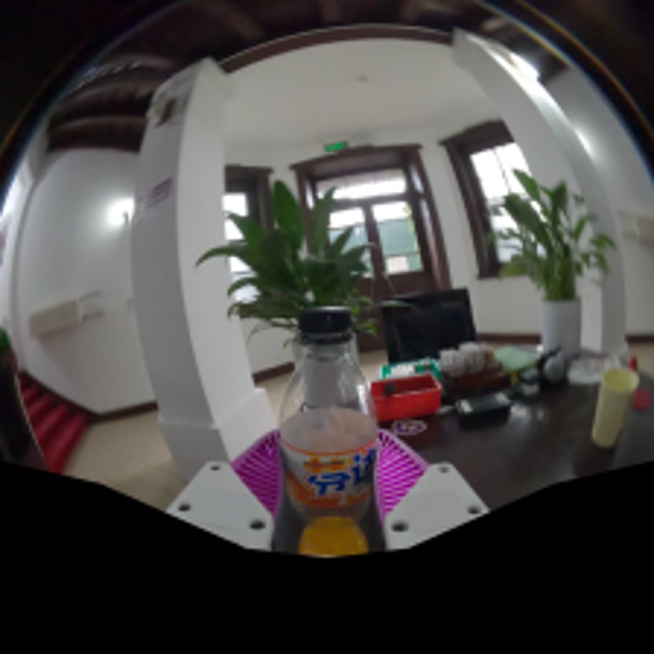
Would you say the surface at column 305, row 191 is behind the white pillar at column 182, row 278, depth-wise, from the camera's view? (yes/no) yes
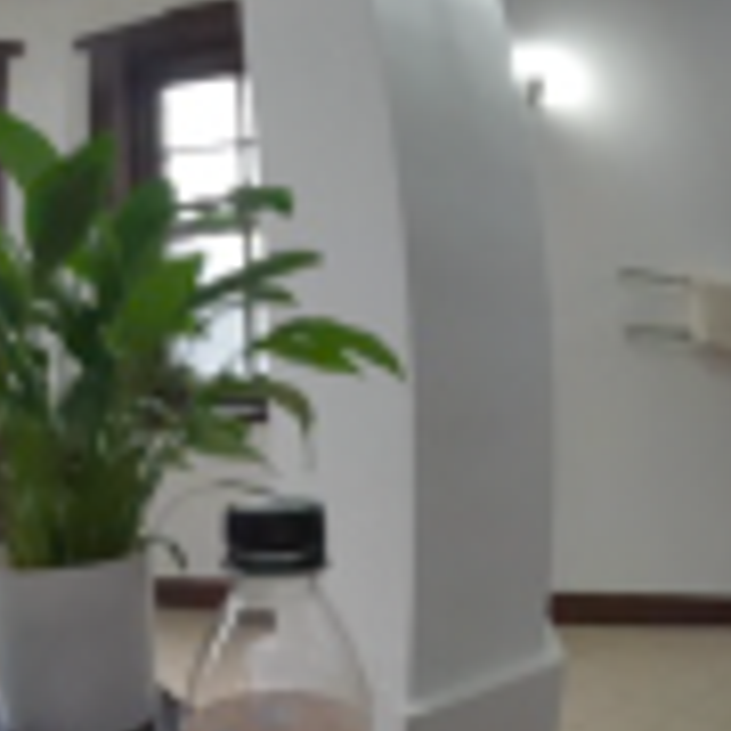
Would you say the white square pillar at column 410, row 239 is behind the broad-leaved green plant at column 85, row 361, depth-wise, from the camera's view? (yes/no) yes
